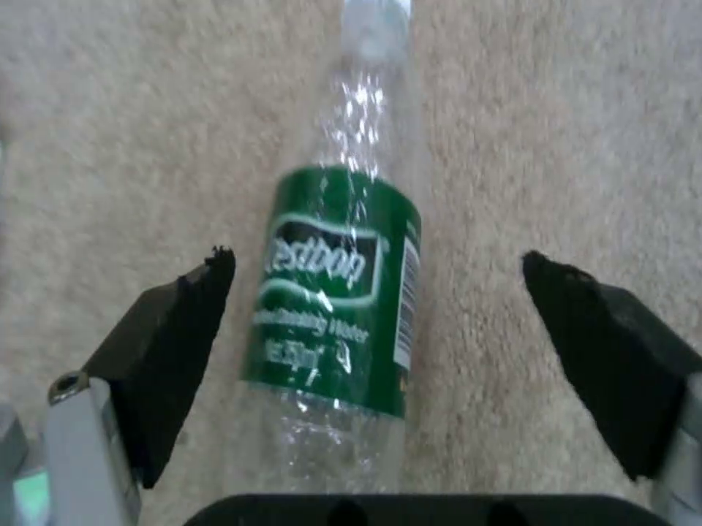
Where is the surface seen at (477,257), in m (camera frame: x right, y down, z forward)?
(0.064, -0.003, 0.180)

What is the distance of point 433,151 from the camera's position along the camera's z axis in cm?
18.9

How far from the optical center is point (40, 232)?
16.3 centimetres

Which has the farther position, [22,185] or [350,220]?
[22,185]

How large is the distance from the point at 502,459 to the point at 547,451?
2.2 cm

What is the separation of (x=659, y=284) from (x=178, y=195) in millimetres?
249

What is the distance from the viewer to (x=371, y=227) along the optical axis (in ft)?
0.381

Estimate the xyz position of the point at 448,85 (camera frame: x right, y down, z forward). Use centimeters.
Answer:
(5.4, -7.5, 19.8)

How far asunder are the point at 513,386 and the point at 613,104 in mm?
141

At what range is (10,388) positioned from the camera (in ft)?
0.492

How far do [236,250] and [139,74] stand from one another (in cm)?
8.9

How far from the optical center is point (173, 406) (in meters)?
0.083

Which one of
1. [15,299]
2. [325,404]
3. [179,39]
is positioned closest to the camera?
[325,404]

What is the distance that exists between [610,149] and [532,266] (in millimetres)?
128

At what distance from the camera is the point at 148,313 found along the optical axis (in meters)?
0.084

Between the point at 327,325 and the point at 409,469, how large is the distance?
3.16 inches

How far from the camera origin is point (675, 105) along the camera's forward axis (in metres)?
0.209

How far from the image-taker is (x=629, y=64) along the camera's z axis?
21.2 cm

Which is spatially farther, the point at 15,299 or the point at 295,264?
the point at 15,299

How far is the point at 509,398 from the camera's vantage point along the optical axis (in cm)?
16.8

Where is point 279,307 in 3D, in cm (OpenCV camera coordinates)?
(-2.3, 1.0, 11.4)

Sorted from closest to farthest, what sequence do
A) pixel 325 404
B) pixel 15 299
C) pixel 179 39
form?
1. pixel 325 404
2. pixel 15 299
3. pixel 179 39
